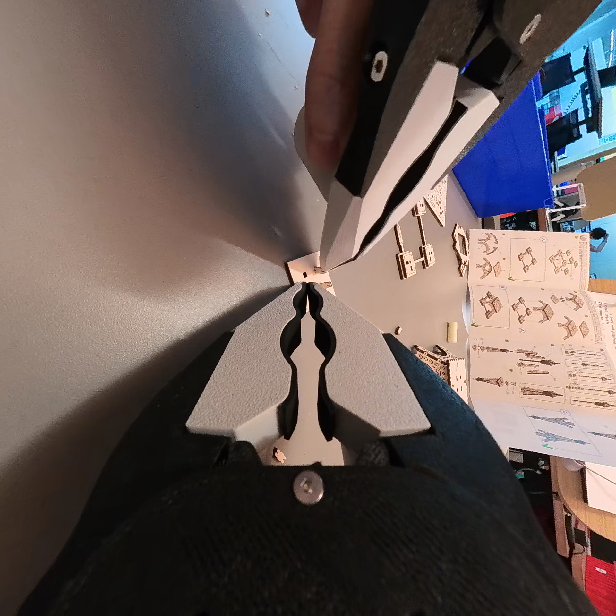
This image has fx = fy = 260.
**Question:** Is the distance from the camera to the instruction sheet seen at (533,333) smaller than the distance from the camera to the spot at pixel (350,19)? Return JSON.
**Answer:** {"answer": false}

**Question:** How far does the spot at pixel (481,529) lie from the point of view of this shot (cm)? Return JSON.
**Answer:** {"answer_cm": 4.5}

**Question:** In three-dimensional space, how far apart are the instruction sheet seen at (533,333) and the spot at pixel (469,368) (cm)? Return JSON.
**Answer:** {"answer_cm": 10.1}

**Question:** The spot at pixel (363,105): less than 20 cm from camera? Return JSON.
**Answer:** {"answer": true}

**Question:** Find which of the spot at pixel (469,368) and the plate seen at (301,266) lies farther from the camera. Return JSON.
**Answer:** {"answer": "spot at pixel (469,368)"}

